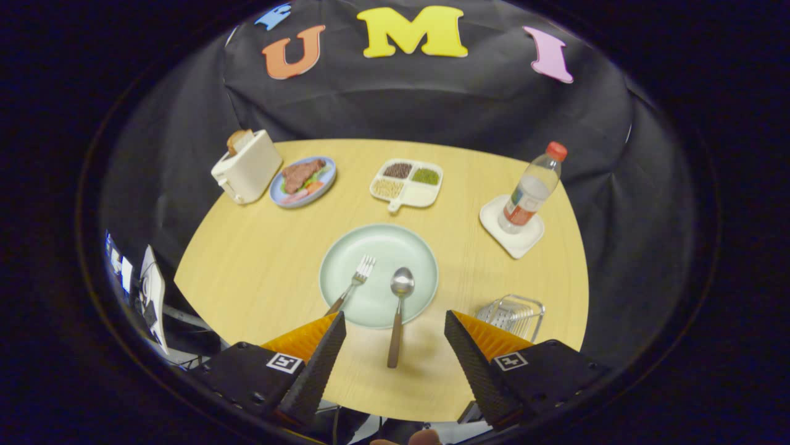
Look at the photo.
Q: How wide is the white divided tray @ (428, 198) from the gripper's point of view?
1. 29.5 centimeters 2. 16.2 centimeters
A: 2.
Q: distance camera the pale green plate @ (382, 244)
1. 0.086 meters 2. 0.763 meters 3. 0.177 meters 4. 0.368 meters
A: 4.
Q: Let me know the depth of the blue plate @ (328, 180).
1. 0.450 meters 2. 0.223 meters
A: 1.
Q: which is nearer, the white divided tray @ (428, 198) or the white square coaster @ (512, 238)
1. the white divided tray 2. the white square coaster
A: 2.
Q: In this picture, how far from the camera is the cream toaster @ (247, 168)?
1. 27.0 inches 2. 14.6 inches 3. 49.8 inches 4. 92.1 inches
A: 2.
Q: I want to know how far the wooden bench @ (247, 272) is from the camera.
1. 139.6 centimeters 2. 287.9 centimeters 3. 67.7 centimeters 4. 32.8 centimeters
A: 4.
